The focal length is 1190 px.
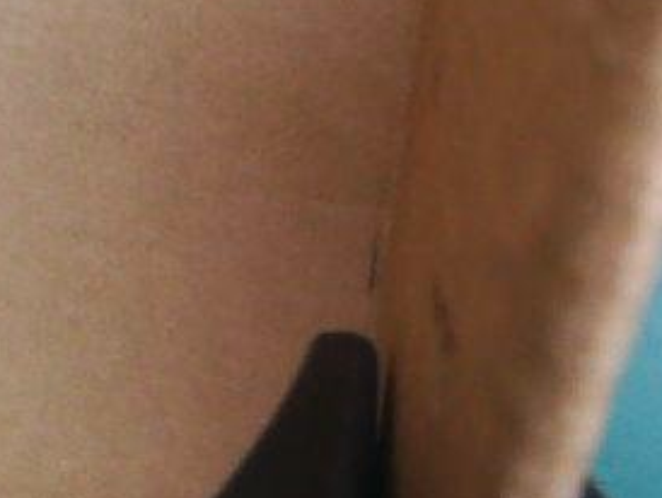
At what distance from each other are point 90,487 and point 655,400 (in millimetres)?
83

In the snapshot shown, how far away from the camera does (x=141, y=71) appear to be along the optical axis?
0.527 ft

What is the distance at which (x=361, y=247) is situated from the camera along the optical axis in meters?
0.164

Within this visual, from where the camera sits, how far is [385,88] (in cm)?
15.6

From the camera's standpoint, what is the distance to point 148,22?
0.158 meters

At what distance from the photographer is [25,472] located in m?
0.185

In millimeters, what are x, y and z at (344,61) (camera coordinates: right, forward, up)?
(2, 156, 25)

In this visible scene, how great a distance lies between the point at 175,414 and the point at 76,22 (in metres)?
0.058

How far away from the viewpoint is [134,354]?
17.5cm

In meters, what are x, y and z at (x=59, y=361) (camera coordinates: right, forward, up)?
(-0.039, 0.177, -0.016)

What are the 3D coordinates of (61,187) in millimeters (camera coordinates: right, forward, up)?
(-37, 168, 9)

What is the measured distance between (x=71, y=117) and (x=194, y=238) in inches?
0.93

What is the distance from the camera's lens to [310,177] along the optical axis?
0.532ft

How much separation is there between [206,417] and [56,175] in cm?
4.1

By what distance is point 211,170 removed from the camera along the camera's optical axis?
164mm

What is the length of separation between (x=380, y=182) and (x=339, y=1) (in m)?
0.025

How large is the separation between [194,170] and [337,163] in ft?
0.065

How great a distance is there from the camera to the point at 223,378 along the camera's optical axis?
17.5 cm
